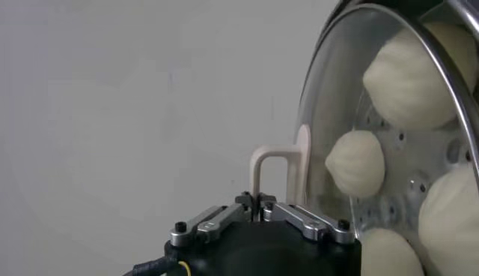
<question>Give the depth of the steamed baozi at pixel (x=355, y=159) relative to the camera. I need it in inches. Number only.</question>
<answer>10.3</answer>
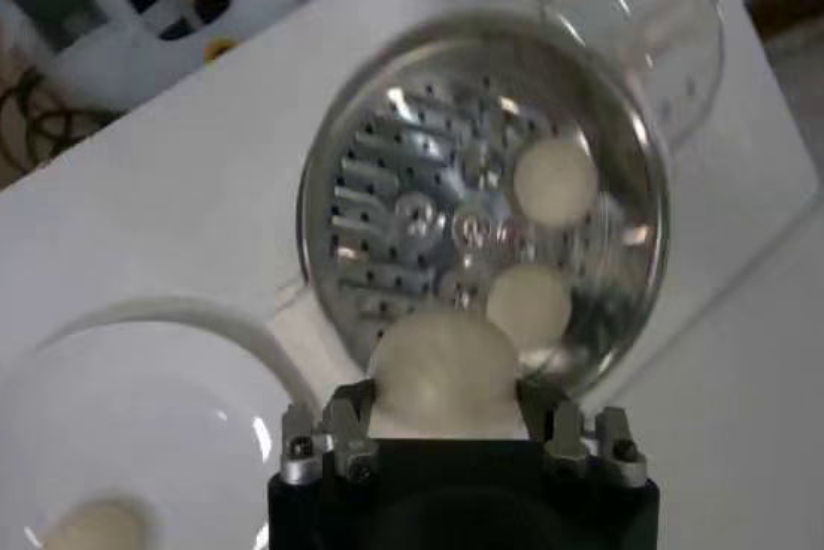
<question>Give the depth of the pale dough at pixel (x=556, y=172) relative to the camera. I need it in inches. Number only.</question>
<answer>15.9</answer>
